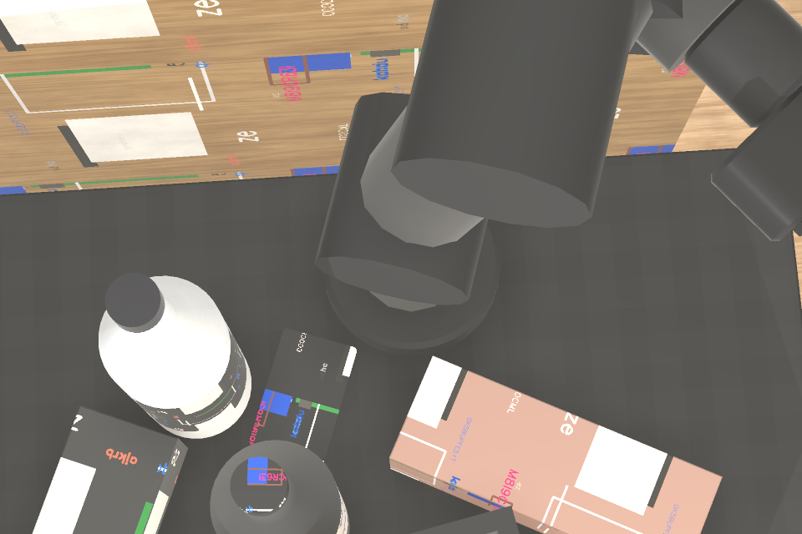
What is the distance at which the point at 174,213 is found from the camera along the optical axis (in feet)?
4.26

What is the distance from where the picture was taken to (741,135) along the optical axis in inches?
81.28

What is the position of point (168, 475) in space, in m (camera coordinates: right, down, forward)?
(-0.155, 0.139, 1.214)

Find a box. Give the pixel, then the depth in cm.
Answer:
(544, 461), 118.7 cm

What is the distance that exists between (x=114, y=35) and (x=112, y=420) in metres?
0.36

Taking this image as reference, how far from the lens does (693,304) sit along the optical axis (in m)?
1.28

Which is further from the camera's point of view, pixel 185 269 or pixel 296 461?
pixel 185 269

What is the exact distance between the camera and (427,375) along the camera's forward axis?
3.935ft

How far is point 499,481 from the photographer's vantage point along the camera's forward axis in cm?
118.4

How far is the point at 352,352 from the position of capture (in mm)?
1274

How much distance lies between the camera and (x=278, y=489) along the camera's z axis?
0.95 meters

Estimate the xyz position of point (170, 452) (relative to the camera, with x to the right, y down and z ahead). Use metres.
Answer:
(-0.153, 0.123, 1.202)

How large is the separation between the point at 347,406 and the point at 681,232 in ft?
0.88

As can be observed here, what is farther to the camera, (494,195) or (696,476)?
(696,476)

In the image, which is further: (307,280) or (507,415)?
(307,280)

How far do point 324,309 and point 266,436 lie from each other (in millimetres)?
99

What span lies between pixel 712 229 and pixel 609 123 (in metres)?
0.47

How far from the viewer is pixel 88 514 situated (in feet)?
3.92
